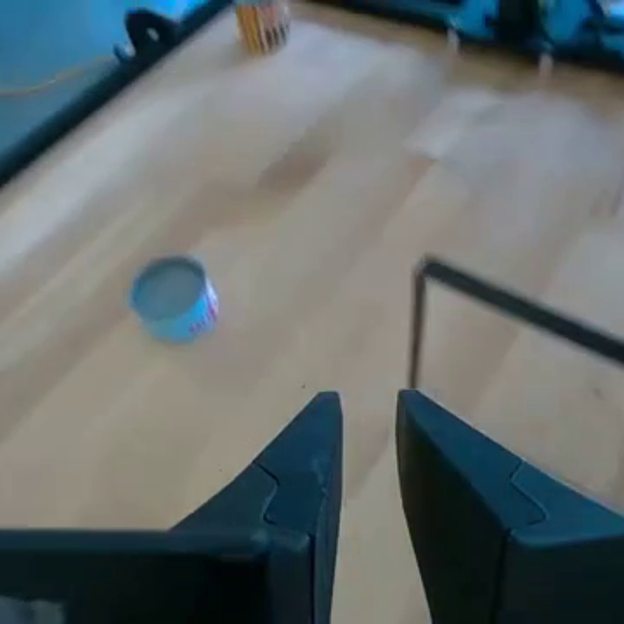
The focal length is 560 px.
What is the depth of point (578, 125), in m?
0.539
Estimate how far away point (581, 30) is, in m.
0.578
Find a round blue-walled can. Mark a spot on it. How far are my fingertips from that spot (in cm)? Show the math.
Where the fingertips would meet: at (361, 415), depth ≈ 11.0 cm
Round blue-walled can: at (175, 304), depth ≈ 44.8 cm
Ahead = object depth − fingertip depth = 44.8 − 11.0 = 33.8 cm
Right of the fingertips ≈ -11.7 cm
Down from the fingertips ≈ -3.0 cm
Total distance = √(ahead² + right² + down²) = √(33.8² + (-11.7)² + (-3.0)²) = 35.9 cm
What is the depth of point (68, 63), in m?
2.393
